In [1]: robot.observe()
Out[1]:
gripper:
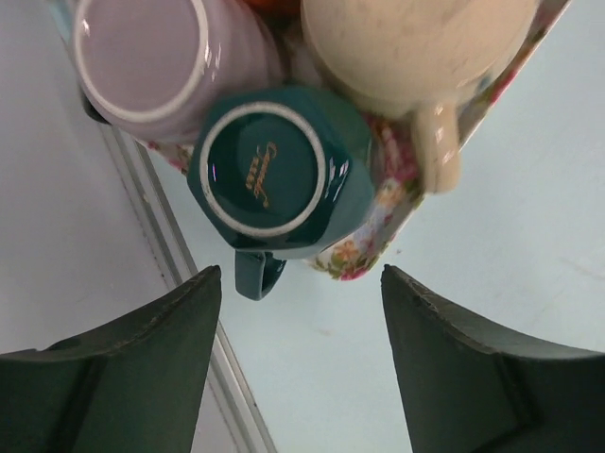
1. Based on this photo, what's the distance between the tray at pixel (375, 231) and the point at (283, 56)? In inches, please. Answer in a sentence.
The tray at pixel (375, 231) and the point at (283, 56) are 4.8 in apart.
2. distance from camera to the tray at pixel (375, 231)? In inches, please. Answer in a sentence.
The camera's distance to the tray at pixel (375, 231) comes out to 9.3 in.
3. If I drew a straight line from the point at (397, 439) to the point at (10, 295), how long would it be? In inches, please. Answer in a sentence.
In the real scene, the point at (397, 439) and the point at (10, 295) are separated by 10.6 in, point to point.
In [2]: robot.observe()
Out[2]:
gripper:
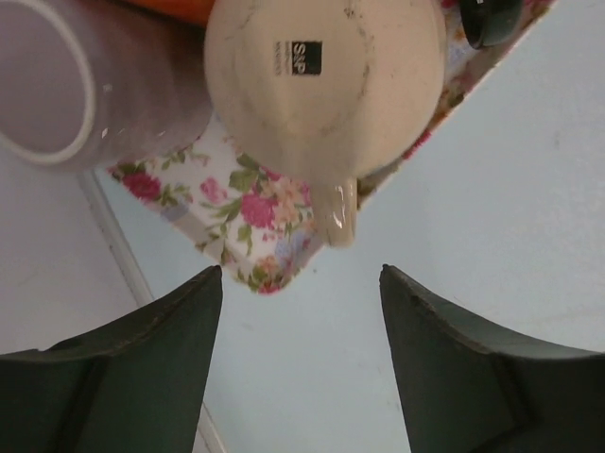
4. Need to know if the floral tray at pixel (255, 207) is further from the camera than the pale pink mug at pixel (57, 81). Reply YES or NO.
YES
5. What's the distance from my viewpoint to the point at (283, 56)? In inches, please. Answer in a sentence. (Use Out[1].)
The camera's distance to the point at (283, 56) comes out to 8.8 in.
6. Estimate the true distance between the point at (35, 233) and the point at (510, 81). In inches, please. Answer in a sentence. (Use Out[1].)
distance from the point at (35, 233) to the point at (510, 81) is roughly 12.2 in
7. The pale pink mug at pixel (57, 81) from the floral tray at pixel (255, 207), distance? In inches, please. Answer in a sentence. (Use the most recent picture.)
Between the pale pink mug at pixel (57, 81) and the floral tray at pixel (255, 207), the distance is 5.0 in.
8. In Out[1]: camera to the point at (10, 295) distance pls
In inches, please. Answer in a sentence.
The camera is separated from the point at (10, 295) by 8.7 in.
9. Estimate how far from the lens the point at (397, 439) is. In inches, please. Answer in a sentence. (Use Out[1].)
The point at (397, 439) is at a depth of 10.2 in.
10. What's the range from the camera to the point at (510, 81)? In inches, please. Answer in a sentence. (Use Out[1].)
The estimated depth of the point at (510, 81) from the camera is 7.6 in.
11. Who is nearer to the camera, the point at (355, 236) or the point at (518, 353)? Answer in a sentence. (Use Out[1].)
When the point at (355, 236) and the point at (518, 353) are compared by distance to the camera, the closer is the point at (518, 353).
